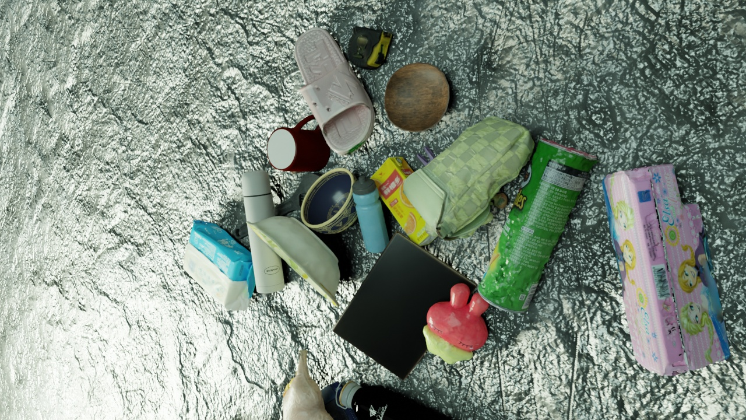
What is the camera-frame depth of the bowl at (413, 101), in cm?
80.7
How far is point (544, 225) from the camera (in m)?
0.652
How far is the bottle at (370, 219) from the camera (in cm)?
83.0
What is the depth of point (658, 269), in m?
0.565
